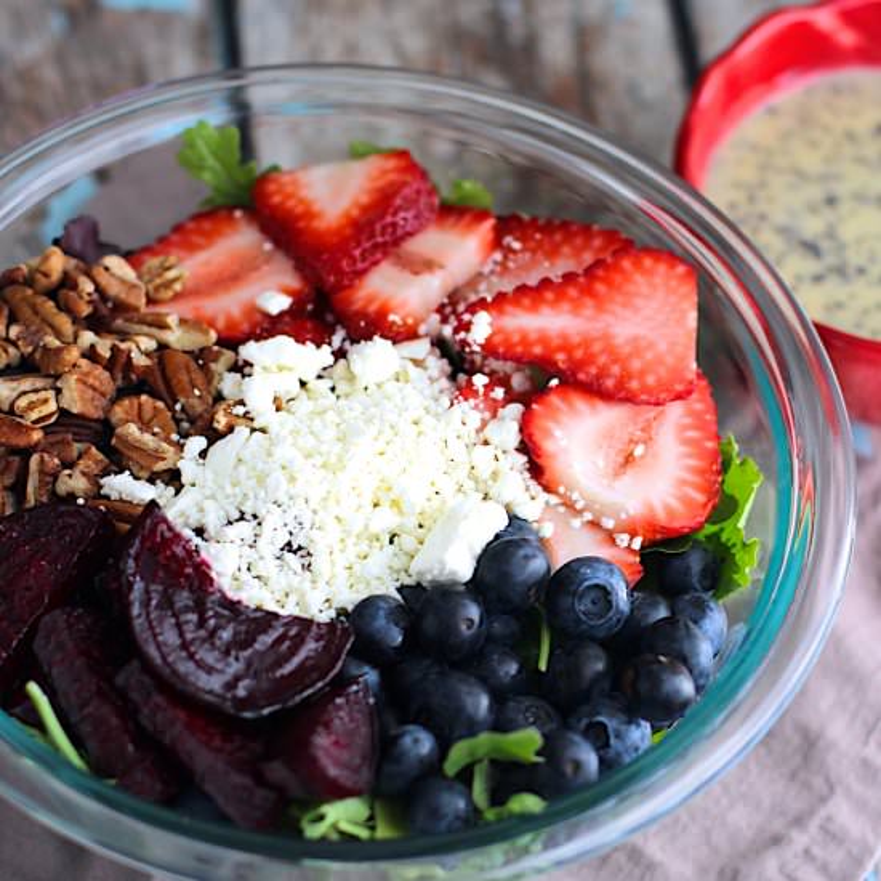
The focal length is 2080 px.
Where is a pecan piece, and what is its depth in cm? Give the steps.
Pixel: (167, 330)
Edges: (114, 319), (217, 340)
Span in pixels = √((217 − 114)² + (340 − 319)²) = 105 px
Real span ≈ 2.0 cm
Depth = focal length × real span / span in pixels = 2080 × 2.0 / 105 = 39.6 cm
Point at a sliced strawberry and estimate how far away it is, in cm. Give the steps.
Pixel: (599, 327)
Edges: (455, 327), (695, 327)
Span in pixels = 695 − 455 = 240 px
Real span ≈ 4.7 cm
Depth = focal length × real span / span in pixels = 2080 × 4.7 / 240 = 40.7 cm
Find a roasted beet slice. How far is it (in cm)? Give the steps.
Pixel: (220, 630)
Edges: (122, 563), (313, 692)
Span in pixels = √((313 − 122)² + (692 − 563)²) = 230 px
Real span ≈ 3.9 cm
Depth = focal length × real span / span in pixels = 2080 × 3.9 / 230 = 35.3 cm
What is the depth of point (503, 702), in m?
0.359
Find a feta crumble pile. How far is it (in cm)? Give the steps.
Pixel: (348, 478)
Edges: (108, 487), (524, 455)
Span in pixels = √((524 − 108)² + (487 − 455)²) = 417 px
Real span ≈ 7.6 cm
Depth = focal length × real span / span in pixels = 2080 × 7.6 / 417 = 37.9 cm
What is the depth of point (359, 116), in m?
0.457
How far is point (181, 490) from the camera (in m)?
0.382
